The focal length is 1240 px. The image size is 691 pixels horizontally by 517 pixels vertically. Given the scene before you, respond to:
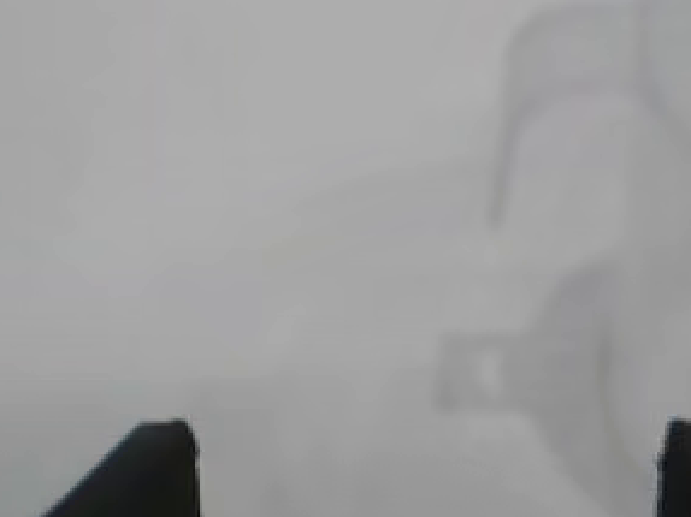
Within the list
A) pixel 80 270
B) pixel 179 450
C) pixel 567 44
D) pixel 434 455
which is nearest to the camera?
pixel 179 450

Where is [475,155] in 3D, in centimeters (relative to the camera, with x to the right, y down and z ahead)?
(2.6, -2.1, 25.1)

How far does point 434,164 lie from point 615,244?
0.040 m

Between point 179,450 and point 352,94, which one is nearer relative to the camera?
point 179,450

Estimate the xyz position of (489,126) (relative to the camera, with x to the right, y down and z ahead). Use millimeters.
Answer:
(30, -28, 256)

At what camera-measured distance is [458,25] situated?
27.9cm

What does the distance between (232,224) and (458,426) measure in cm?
6.3

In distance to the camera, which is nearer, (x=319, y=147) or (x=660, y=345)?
(x=660, y=345)

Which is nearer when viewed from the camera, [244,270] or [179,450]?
[179,450]

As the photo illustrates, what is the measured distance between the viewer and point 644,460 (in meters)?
0.202

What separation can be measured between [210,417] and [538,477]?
5.5cm

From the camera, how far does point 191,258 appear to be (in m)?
0.235

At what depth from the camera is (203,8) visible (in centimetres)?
28.7

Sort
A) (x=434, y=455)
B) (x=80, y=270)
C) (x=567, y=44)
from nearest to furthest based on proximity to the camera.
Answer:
(x=434, y=455)
(x=80, y=270)
(x=567, y=44)

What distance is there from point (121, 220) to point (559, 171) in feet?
0.283

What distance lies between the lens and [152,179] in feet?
0.819

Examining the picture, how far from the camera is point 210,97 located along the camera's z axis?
266mm

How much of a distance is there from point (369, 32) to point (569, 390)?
105 mm

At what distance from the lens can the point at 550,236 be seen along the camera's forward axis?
23.5cm

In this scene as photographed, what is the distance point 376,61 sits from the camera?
0.891ft

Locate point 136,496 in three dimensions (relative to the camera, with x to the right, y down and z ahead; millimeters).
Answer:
(-17, 19, 103)

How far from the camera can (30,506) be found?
20.2 centimetres

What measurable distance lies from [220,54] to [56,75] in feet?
0.115
